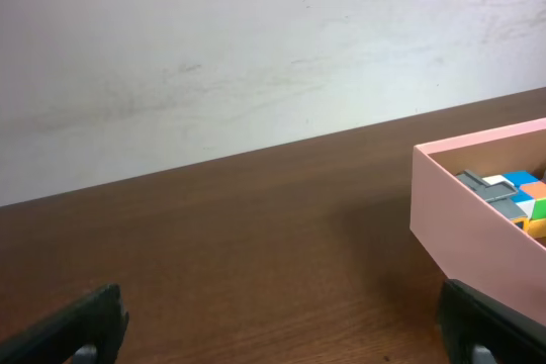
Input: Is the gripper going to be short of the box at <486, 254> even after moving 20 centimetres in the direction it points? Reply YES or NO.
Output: NO
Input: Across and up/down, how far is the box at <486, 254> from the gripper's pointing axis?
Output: Move 5.8 inches to the right and 3.1 inches down.
